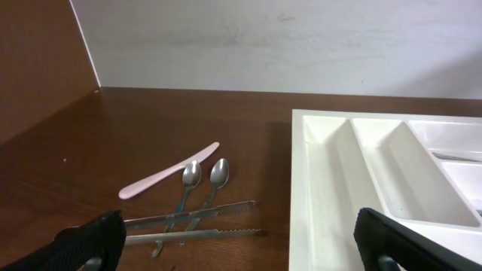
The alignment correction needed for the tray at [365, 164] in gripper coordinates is 155 millimeters right and 94 millimeters down.
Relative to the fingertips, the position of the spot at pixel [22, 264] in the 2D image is lower.
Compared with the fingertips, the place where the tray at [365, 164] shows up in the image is higher.
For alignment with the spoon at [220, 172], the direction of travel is left.
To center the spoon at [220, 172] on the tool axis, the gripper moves 31 millimeters left and 129 millimeters down.
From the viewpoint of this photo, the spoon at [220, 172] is 351 millimeters away.
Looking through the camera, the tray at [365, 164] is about 304 millimeters away.
